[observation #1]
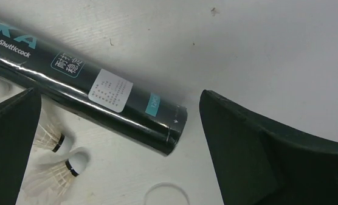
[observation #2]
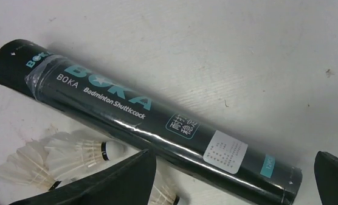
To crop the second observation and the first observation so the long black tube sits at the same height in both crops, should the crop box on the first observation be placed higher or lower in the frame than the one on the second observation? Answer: higher
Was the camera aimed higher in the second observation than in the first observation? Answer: yes
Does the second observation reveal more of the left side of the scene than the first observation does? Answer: yes
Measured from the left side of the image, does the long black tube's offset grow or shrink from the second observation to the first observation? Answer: shrink
